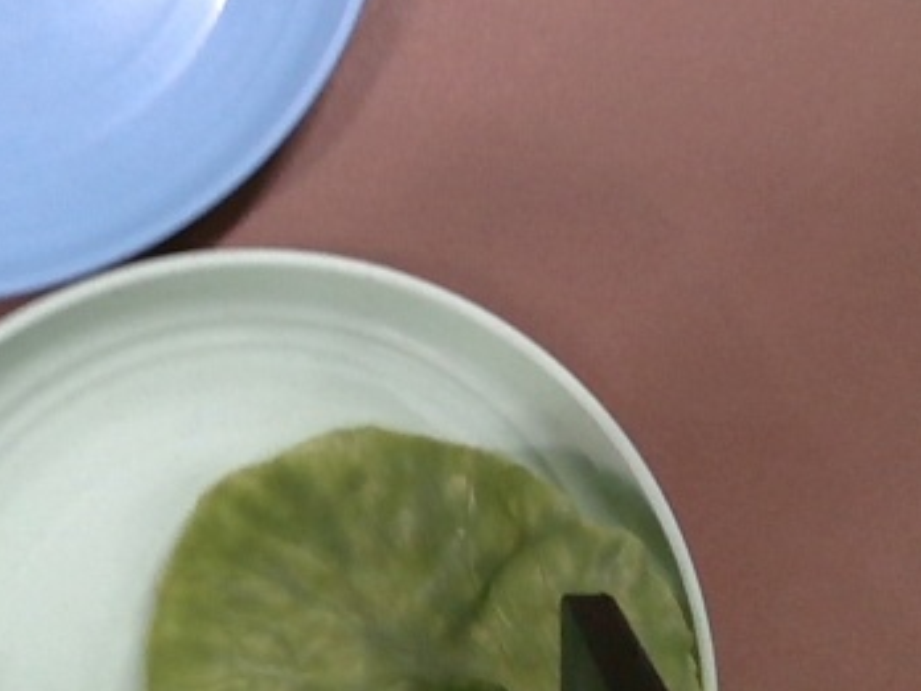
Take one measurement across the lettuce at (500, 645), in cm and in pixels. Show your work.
True span ≈ 11.9 cm
Edges: (146, 645), (692, 645)
Span in pixels = 692 − 146 = 546 px
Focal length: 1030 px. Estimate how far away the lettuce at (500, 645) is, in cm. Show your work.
Depth = focal length × true span ÷ span in pixels = 1030 × 11.9 ÷ 546 = 22.4 cm
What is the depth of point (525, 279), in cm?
25.3
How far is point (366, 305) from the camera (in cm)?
23.2
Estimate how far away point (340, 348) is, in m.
0.24
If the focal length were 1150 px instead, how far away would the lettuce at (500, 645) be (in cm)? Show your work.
Depth = focal length × true span ÷ span in pixels = 1150 × 11.9 ÷ 546 = 25.1 cm
